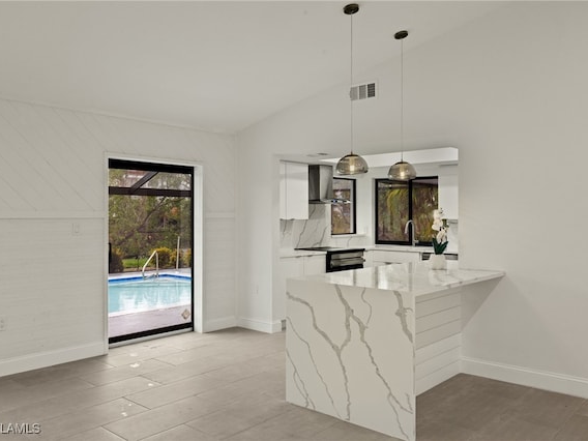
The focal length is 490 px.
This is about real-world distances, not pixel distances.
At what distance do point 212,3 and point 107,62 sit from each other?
1180 millimetres

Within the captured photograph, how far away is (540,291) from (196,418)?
9.73 ft

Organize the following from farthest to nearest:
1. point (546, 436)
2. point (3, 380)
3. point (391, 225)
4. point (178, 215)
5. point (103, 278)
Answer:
point (391, 225) > point (178, 215) > point (103, 278) > point (3, 380) > point (546, 436)

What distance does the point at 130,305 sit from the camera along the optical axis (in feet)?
18.8

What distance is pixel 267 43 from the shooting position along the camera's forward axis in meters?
4.34

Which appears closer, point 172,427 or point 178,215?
point 172,427

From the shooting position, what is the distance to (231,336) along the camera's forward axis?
593cm

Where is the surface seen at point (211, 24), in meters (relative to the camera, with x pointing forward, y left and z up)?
(3.92, 0.65, 1.56)

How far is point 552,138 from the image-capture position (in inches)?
161

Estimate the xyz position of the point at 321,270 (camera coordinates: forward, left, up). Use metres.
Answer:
(6.89, -0.38, -0.70)

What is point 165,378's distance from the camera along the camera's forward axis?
14.5 ft

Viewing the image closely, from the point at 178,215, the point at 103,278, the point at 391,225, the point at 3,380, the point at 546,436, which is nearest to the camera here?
the point at 546,436

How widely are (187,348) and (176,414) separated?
1.86 m

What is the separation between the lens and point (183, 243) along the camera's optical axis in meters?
6.17

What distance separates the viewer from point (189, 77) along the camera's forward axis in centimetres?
476

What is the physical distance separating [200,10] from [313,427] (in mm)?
3122

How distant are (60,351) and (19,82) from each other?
8.33 ft

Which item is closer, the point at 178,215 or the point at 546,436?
the point at 546,436

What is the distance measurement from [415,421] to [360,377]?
45 cm

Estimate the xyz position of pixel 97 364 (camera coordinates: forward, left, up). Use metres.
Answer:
(4.83, 1.91, -1.41)

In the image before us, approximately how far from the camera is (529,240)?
4.21 metres

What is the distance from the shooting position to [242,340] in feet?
19.0
